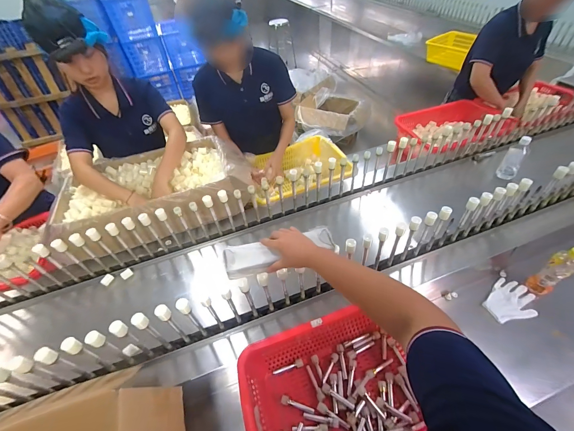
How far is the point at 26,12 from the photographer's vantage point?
2.738 ft

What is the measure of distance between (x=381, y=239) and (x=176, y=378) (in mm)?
666

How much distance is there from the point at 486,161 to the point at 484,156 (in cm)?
2.3

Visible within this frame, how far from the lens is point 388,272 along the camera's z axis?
0.936 meters

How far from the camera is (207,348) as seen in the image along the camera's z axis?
75.8 cm

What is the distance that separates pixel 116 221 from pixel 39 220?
0.487m

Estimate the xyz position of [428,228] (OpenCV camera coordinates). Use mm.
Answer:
(418, 40, 813)

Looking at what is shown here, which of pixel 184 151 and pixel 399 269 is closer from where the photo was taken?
pixel 399 269

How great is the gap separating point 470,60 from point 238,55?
1118 millimetres

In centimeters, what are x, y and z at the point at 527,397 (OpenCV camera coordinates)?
(75.3, 57.0, 86.3)

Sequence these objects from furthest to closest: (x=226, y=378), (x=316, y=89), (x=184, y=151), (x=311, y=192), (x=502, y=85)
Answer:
(x=316, y=89) > (x=502, y=85) > (x=184, y=151) > (x=311, y=192) > (x=226, y=378)

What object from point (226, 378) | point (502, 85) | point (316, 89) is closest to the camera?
point (226, 378)

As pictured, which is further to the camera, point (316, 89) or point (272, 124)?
point (316, 89)

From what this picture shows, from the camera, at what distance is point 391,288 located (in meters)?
0.467

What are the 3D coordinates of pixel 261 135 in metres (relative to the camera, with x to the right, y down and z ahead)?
(-0.117, -0.366, 1.260)

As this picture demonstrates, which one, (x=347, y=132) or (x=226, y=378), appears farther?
(x=347, y=132)

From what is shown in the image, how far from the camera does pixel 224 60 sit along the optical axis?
3.585 ft

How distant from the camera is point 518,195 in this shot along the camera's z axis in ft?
2.759

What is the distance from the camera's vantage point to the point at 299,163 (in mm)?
1409

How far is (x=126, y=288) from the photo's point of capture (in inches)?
36.24

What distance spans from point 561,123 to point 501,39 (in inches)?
18.27

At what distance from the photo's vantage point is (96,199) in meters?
1.000

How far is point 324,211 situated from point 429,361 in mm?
775
